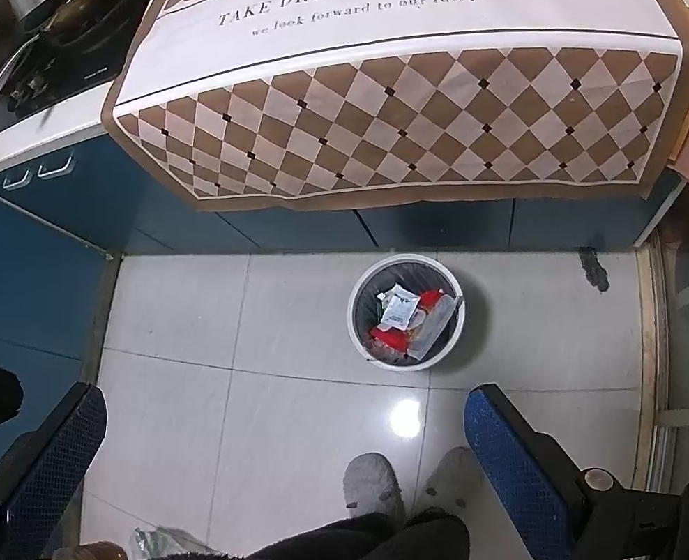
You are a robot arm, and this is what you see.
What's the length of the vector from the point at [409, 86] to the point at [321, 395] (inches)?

35.6

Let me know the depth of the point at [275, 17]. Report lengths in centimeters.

55.2

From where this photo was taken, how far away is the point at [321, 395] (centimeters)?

119.2

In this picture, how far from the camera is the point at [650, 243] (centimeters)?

99.4

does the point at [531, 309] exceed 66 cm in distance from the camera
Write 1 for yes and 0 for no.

1

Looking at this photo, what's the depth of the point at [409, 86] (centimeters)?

50.8

